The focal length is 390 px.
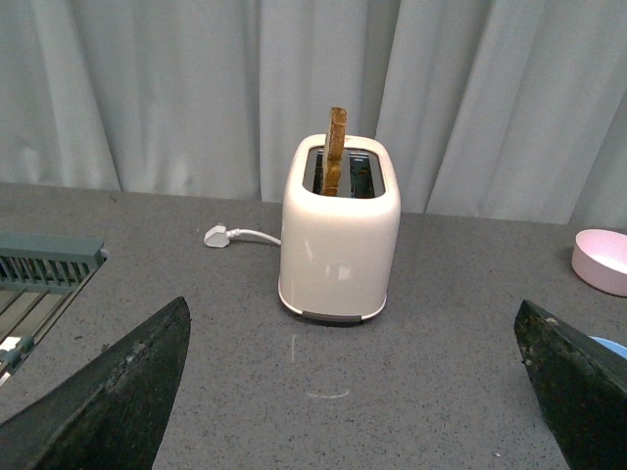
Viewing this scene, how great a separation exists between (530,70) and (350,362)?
1.654ft

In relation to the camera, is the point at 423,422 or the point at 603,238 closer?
the point at 423,422

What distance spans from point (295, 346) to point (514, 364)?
0.251 meters

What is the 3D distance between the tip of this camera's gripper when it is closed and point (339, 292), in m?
0.340

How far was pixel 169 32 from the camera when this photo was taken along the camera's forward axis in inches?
23.28

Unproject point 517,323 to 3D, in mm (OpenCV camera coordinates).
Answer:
(52, 21, 99)

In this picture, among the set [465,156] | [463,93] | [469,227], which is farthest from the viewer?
[469,227]

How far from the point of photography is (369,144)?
20.95 inches

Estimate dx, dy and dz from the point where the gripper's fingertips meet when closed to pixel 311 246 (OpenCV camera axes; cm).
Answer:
(-1.2, -1.3, 30.9)

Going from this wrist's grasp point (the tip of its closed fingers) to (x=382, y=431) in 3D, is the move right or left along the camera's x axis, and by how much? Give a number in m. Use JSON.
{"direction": "right", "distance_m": 0.055}

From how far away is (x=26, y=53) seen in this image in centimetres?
62.1

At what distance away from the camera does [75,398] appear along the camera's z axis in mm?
65

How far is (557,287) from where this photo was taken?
0.564 metres

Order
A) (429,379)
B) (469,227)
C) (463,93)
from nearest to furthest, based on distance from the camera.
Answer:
(429,379) < (463,93) < (469,227)

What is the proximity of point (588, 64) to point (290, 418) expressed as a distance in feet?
2.071

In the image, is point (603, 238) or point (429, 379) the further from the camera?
point (603, 238)

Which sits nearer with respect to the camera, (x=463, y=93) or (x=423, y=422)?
(x=423, y=422)

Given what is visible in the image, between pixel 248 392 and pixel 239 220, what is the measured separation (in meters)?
0.337

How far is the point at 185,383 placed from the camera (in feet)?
1.302

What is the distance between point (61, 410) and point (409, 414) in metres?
0.377

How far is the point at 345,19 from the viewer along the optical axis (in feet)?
1.817

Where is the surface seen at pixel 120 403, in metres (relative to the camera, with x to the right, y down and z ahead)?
(-0.034, 0.029, 0.069)

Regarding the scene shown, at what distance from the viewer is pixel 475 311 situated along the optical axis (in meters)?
0.510

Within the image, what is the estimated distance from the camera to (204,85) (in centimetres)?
62.4

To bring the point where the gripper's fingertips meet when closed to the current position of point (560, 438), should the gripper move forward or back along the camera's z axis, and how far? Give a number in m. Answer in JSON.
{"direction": "back", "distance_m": 0.018}

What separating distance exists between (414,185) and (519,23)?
0.282 m

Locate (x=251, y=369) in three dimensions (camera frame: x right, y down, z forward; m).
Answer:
(-0.066, 0.137, 0.415)
